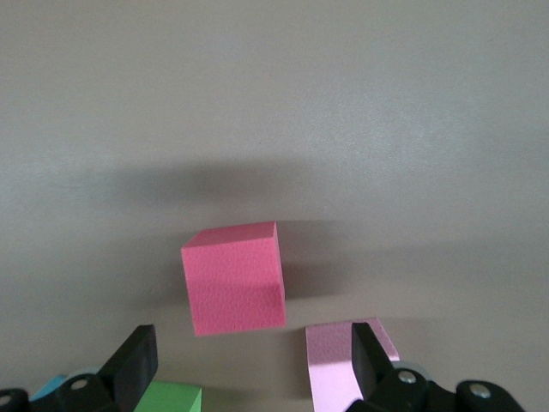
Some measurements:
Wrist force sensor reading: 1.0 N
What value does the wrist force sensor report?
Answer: The wrist force sensor reports 1.0 N.
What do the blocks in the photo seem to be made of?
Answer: Probably foam
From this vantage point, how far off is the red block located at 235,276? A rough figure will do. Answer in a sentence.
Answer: The camera is 211 mm from the red block located at 235,276.
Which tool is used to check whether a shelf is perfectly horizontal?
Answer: A spirit level is used to check whether a shelf is perfectly horizontal.
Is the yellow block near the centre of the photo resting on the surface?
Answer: The block near the centre is resting on the surface, but it is pink rather than yellow.
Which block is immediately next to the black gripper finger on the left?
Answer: The green block
